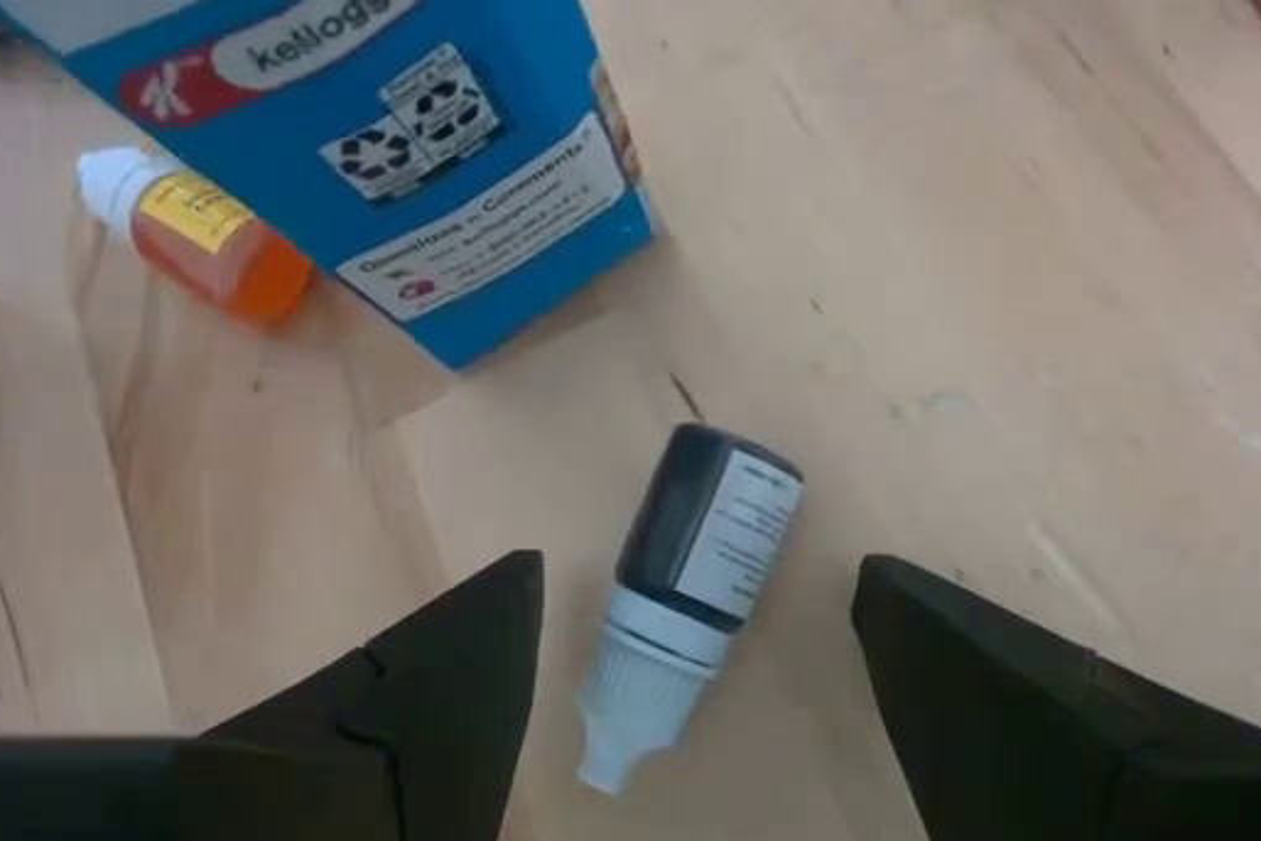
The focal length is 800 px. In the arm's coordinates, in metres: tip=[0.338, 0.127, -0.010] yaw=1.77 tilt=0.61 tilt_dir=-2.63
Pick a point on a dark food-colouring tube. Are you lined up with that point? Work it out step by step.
Dark food-colouring tube: at (688, 577)
Where the gripper would land if lowered straight down: (720, 580)
Offset right in the image ≈ -0.003 m
Offset up in the image ≈ 0.001 m
Image right, in the arm's axes = (cos(yaw), sin(yaw)) = (cos(1.77), sin(1.77)) = (-0.198, 0.980)
Image up, in the arm's axes = (-sin(yaw), cos(yaw)) = (-0.980, -0.198)
Move = offset right × image right + offset up × image up = -0.003 × (-0.198, 0.980) + 0.001 × (-0.980, -0.198) = (0.000, -0.003) m
New position = tip + move = (0.338, 0.127) + (0.000, -0.003) = (0.338, 0.124) m
Distance to move = √(0.000² + (-0.003)²) = 0.003 m
Lined up (within 0.02 m)? 0.003 < 0.02, so yes
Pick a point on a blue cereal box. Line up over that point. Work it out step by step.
Blue cereal box: at (354, 148)
Where the gripper would land if lowered straight down: (720, 580)
Offset right in the image ≈ -0.031 m
Offset up in the image ≈ 0.041 m
Image right, in the arm's axes = (cos(yaw), sin(yaw)) = (cos(1.77), sin(1.77)) = (-0.198, 0.980)
Image up, in the arm's axes = (-sin(yaw), cos(yaw)) = (-0.980, -0.198)
Move = offset right × image right + offset up × image up = -0.031 × (-0.198, 0.980) + 0.041 × (-0.980, -0.198) = (-0.034, -0.038) m
New position = tip + move = (0.338, 0.127) + (-0.034, -0.038) = (0.304, 0.089) m
Distance to move = √((-0.034)² + (-0.038)²) = 0.051 m
Already lined up (within 0.02 m)? 0.051 ≥ 0.02, so no
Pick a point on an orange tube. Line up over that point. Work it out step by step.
Orange tube: at (197, 234)
Where the gripper would land if lowered straight down: (720, 580)
Offset right in the image ≈ -0.079 m
Offset up in the image ≈ 0.053 m
Image right, in the arm's axes = (cos(yaw), sin(yaw)) = (cos(1.77), sin(1.77)) = (-0.198, 0.980)
Image up, in the arm's axes = (-sin(yaw), cos(yaw)) = (-0.980, -0.198)
Move = offset right × image right + offset up × image up = -0.079 × (-0.198, 0.980) + 0.053 × (-0.980, -0.198) = (-0.036, -0.088) m
New position = tip + move = (0.338, 0.127) + (-0.036, -0.088) = (0.302, 0.039) m
Distance to move = √((-0.036)² + (-0.088)²) = 0.095 m
Already lined up (within 0.02 m)? 0.095 ≥ 0.02, so no
